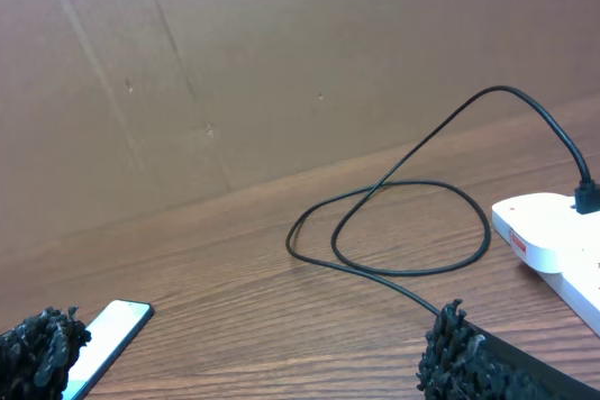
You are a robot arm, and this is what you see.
[request] Mirror the photo across its vertical centre line. From the white adapter at (562, 241), which way is the phone at (117, 325) now, right or left?
[reply] Right
[request] If a text caption were centered exactly between the phone at (117, 325) and the white adapter at (562, 241), on which side of the caption would the white adapter at (562, 241) be: right or left?
[reply] Right
[request] If the gripper traveled in a straight line from the camera to each object, which trip would be longer, the phone at (117, 325) or the white adapter at (562, 241)?
[reply] The phone
[request] If the image is read out row by row starting from the top, is the white adapter at (562, 241) reached before the phone at (117, 325)?
[reply] Yes
[request] If pixel size alone were used to judge real size, would that method overestimate or underestimate the white adapter at (562, 241) relative to the phone at (117, 325)?
[reply] Overestimate
